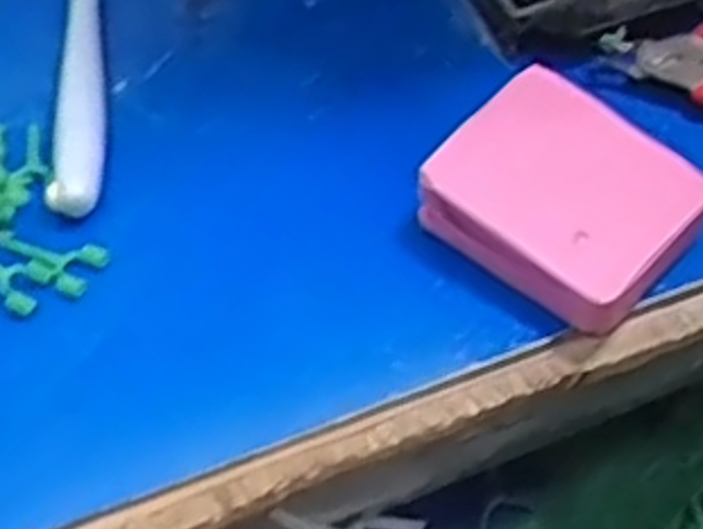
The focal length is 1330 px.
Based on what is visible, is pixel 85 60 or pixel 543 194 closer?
pixel 543 194

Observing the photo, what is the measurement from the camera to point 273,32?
475 millimetres

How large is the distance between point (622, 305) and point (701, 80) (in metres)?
0.095

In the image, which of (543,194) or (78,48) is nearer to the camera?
(543,194)

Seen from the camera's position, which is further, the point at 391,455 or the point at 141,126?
the point at 141,126

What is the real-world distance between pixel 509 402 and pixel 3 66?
8.39 inches

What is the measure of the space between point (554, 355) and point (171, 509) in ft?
0.383

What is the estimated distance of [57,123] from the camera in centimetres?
43.8

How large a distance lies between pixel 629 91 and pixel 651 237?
74 millimetres

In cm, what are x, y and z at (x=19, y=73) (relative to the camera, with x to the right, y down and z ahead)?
(-11.3, -6.4, 45.9)

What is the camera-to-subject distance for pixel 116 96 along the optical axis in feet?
1.475

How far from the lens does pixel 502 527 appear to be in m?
0.473

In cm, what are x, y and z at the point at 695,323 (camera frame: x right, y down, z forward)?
(10.1, 1.7, 38.6)

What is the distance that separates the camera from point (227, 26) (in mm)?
472

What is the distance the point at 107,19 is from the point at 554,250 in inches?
7.58

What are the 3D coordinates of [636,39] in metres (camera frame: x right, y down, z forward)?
(0.093, -0.073, 0.433)

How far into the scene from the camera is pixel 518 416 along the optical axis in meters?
0.385

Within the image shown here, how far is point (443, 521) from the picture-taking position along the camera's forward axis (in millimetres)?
475

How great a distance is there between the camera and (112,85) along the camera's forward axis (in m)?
0.454

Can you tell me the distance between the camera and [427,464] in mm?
393

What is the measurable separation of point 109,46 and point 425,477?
18.7 centimetres
